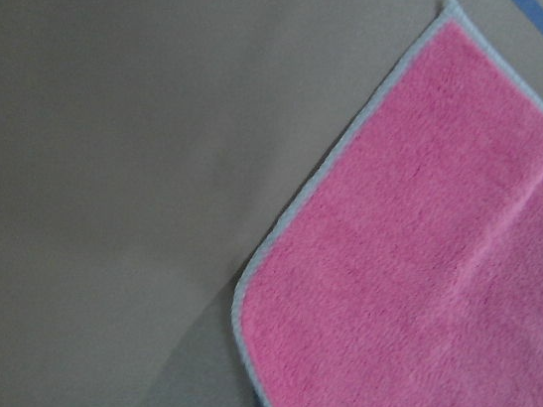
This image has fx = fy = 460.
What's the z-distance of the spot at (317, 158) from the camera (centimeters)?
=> about 21.9 cm
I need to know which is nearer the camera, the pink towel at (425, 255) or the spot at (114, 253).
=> the spot at (114, 253)
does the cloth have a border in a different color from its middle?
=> Yes, it does.
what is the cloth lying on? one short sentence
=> The cloth is lying on a plain grey surface.
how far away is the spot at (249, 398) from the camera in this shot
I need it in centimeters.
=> about 22.6 cm
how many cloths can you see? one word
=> One
